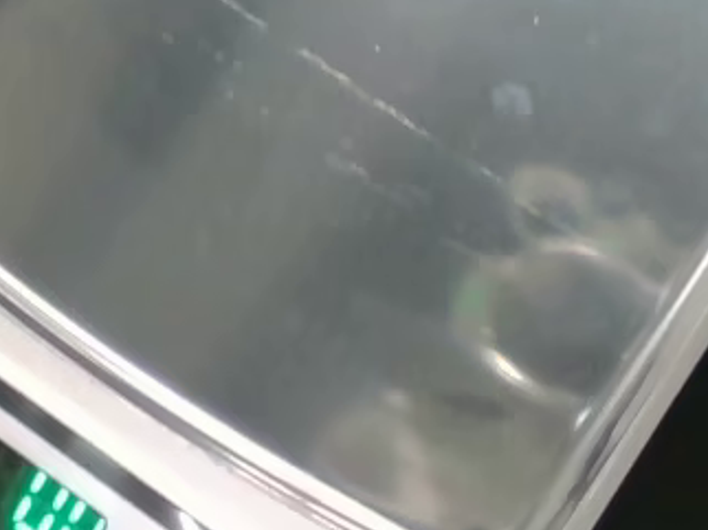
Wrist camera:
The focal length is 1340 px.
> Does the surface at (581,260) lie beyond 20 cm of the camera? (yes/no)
yes
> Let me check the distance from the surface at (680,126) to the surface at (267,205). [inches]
3.4 in
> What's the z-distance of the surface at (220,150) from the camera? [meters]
0.289 m
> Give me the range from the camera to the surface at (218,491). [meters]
0.280 m
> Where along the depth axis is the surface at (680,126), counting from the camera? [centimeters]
27.8 cm
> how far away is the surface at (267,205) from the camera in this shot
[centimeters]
28.3 cm
